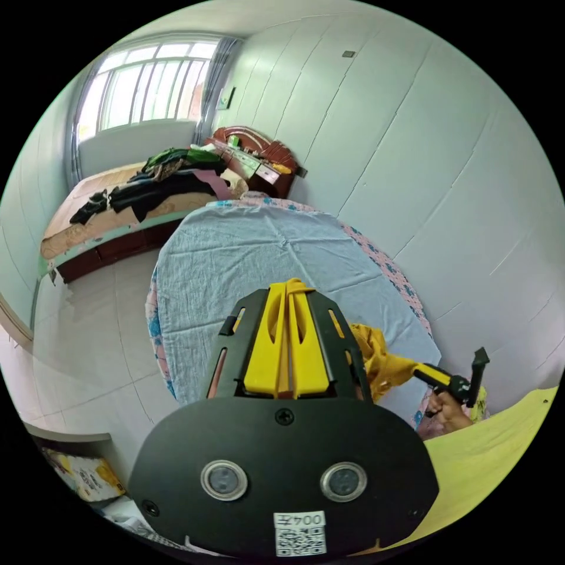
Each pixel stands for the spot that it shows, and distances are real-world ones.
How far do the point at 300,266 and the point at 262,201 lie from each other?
613mm

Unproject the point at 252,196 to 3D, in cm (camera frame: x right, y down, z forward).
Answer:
(-34.2, -96.8, 161.4)

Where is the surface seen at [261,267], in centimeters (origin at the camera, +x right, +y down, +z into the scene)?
(-9.0, -7.7, 64.3)

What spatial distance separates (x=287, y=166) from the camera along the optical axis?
5.037 feet

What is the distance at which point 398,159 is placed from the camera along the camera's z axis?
84.5 centimetres

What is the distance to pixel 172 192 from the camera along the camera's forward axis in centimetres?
126.5

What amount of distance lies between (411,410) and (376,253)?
1.062 metres

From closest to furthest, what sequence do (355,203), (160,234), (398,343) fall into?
(398,343), (355,203), (160,234)

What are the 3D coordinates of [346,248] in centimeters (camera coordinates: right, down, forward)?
(39.4, -24.8, 99.4)

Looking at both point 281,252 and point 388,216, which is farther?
point 388,216

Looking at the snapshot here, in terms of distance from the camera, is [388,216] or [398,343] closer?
[398,343]

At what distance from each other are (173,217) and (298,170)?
1412mm

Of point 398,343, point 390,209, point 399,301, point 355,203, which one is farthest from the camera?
point 355,203

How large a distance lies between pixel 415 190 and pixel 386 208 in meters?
0.284

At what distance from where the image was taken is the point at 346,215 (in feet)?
4.516

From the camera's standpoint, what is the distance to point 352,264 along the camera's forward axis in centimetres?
89.5

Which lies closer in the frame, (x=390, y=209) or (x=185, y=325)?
(x=185, y=325)

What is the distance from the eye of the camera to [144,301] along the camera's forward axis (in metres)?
1.225

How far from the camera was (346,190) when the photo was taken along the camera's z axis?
1277 mm

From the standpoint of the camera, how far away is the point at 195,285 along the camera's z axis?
19.38 inches

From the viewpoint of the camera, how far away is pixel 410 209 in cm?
95.0

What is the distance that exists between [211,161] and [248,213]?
3.950ft

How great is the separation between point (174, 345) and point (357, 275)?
2.827 ft
